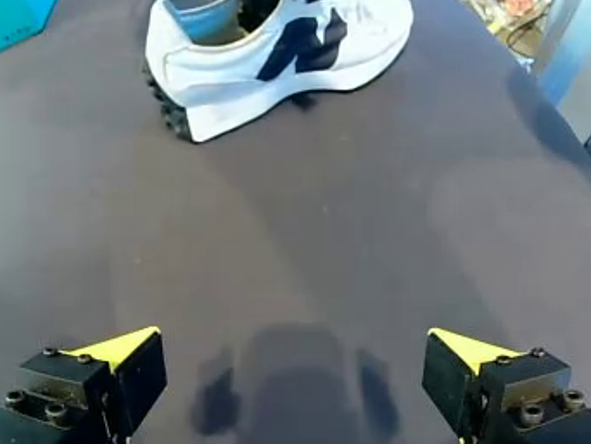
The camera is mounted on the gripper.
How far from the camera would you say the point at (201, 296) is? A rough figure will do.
26 centimetres
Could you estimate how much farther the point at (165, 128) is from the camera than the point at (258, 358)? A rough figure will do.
9 centimetres
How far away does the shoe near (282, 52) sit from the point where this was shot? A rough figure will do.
28 centimetres
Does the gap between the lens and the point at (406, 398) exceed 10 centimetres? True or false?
true
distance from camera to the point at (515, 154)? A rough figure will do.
31 centimetres
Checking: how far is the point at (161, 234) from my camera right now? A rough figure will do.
28 centimetres
